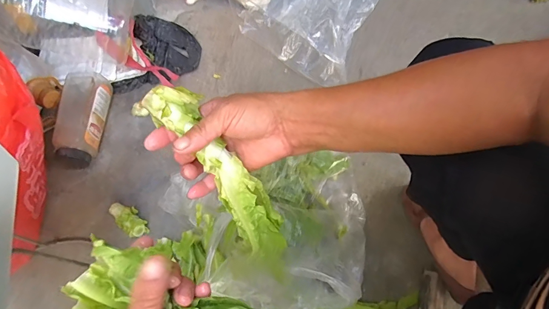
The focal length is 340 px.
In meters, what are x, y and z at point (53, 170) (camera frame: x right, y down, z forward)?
(-0.480, 0.035, 0.748)

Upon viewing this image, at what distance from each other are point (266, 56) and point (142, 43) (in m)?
0.328

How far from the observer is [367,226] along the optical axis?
2.275ft

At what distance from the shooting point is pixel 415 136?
0.920ft

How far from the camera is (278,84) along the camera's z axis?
0.805 m

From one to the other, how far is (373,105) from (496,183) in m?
0.221

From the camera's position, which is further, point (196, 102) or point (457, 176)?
point (457, 176)

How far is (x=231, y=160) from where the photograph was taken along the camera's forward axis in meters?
0.314

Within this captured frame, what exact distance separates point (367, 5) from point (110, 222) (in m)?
0.748

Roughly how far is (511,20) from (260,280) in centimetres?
90.1

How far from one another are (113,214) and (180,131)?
458 millimetres

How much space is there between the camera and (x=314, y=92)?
298 millimetres

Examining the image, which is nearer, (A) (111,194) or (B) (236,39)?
(A) (111,194)

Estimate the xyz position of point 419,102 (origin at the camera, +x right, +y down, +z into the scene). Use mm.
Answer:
(111, -40, 263)

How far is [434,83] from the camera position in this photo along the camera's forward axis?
0.847 ft

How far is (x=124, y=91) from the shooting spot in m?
0.846

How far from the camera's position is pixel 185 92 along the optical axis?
1.018 ft

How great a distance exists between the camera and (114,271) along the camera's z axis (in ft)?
0.867

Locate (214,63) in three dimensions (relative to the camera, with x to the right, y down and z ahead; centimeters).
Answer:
(-13.9, -21.3, 80.6)

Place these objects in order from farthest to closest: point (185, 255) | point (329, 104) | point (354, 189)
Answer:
point (354, 189) > point (185, 255) > point (329, 104)

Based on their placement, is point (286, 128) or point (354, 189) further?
point (354, 189)

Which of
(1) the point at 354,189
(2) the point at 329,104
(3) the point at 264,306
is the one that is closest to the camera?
(2) the point at 329,104

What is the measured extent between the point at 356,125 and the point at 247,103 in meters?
0.093
